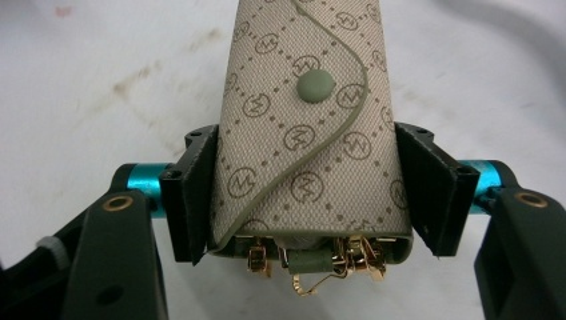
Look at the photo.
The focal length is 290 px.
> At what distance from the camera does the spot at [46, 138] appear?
By my estimate, the spot at [46, 138] is 14.8 cm from the camera.
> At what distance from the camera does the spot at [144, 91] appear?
By my estimate, the spot at [144, 91] is 16.4 cm from the camera.
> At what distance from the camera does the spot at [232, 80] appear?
By my estimate, the spot at [232, 80] is 9.6 cm from the camera.
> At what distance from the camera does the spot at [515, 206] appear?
By my estimate, the spot at [515, 206] is 6.4 cm from the camera.
